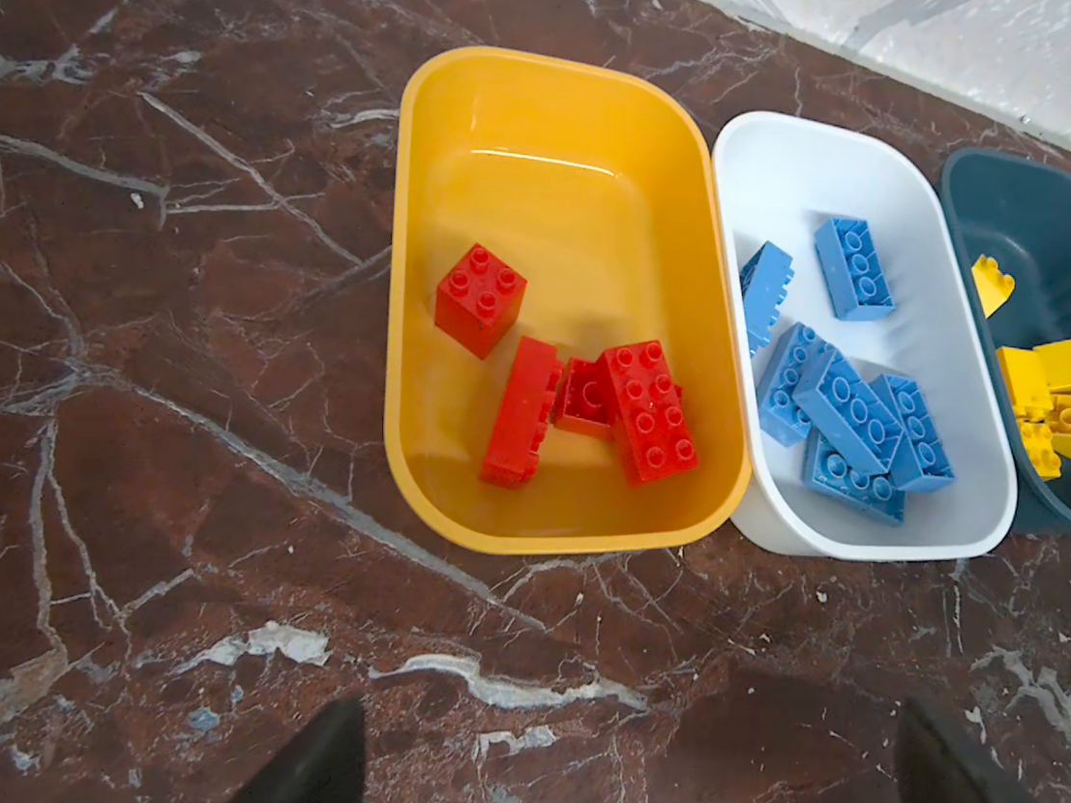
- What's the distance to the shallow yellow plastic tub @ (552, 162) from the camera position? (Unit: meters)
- 0.403 m.
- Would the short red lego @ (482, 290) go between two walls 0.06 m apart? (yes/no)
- Yes.
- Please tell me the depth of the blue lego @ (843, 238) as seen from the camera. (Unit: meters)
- 0.436 m.
